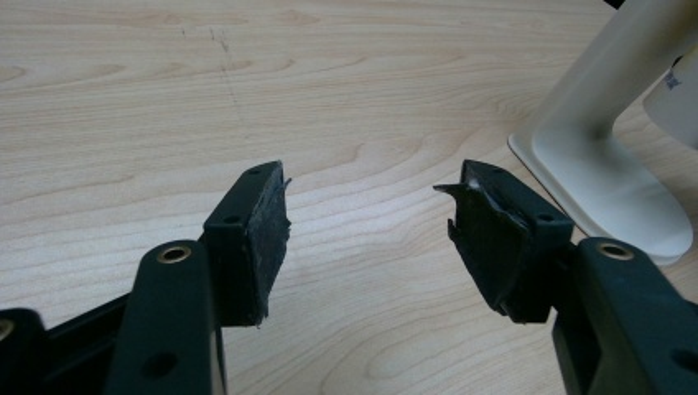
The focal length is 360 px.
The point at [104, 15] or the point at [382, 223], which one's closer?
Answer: The point at [382, 223].
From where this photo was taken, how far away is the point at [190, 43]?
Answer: 26.5 cm.
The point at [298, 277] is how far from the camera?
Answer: 17.7 cm.
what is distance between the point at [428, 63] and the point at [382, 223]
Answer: 19.3 cm.
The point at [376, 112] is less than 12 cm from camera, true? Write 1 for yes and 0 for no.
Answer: 0
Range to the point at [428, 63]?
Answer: 33.0 cm.
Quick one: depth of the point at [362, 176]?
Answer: 22.6 cm.
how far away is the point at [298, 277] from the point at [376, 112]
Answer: 14.5 cm.
